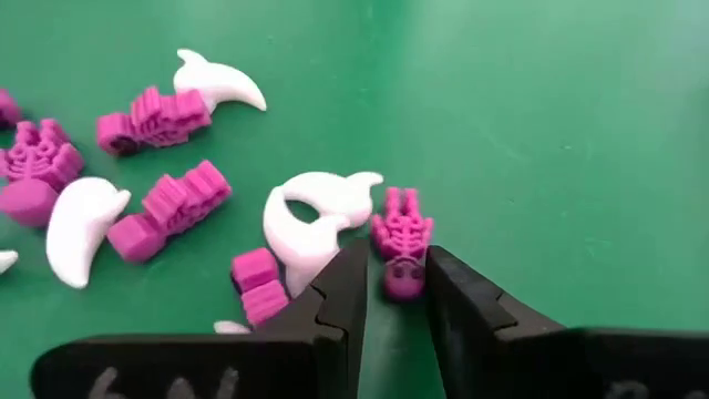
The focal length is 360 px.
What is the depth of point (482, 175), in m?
0.12
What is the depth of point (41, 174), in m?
0.10
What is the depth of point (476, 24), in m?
0.17
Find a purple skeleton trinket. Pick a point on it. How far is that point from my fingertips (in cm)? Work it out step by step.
Where the fingertips would meet: pixel (393, 261), depth ≈ 10.9 cm
Purple skeleton trinket: pixel (401, 254), depth ≈ 10.3 cm
Ahead = object depth - fingertip depth = 10.3 - 10.9 = -0.6 cm
Right of the fingertips ≈ 0.2 cm
Down from the fingertips ≈ -0.3 cm
Distance = √(ahead² + right² + down²) = √((-0.6)² + 0.2² + (-0.3)²) = 0.7 cm
